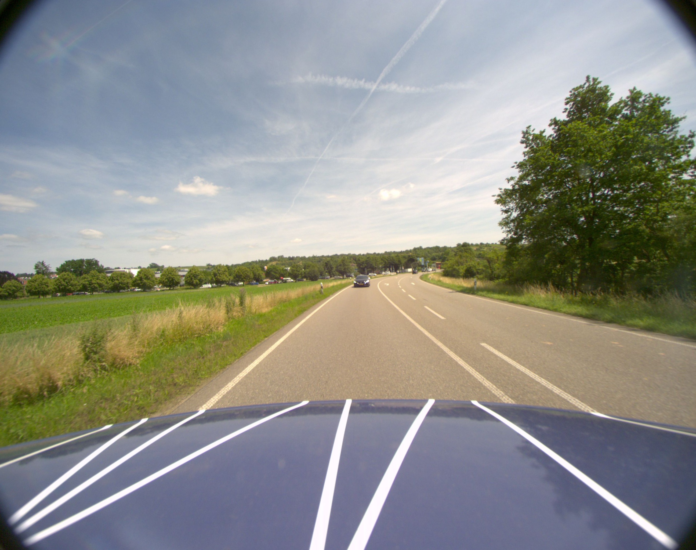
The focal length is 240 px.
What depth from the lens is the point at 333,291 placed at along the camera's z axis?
2257cm

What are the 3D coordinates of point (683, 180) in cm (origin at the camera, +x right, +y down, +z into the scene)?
(1874, -546, 1372)

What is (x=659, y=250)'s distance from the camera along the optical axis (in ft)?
45.4

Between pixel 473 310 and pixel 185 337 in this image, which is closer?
pixel 185 337

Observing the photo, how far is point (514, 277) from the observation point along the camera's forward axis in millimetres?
24929

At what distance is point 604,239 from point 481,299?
762 centimetres

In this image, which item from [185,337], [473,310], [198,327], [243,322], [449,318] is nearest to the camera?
[185,337]

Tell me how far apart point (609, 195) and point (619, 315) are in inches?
457

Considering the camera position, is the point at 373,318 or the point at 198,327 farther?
the point at 373,318

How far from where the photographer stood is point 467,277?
3858 centimetres

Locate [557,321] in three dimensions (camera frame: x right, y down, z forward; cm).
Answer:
(653, 138, 767)

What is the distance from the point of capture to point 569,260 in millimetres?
19831

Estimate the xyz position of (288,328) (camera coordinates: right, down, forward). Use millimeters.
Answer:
(-1999, 1653, 7987)

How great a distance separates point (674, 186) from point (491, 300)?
497 inches

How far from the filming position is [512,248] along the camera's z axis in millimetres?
16576

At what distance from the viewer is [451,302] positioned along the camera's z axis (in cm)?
1319

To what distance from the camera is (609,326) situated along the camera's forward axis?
6.67 metres

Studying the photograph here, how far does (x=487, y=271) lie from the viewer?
31.2 metres

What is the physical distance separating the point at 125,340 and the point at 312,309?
7397 mm

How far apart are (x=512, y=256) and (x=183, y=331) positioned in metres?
21.5

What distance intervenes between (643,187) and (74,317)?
44111mm

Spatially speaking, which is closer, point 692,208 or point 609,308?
point 609,308

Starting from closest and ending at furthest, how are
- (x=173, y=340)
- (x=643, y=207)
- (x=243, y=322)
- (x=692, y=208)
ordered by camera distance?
1. (x=173, y=340)
2. (x=243, y=322)
3. (x=692, y=208)
4. (x=643, y=207)
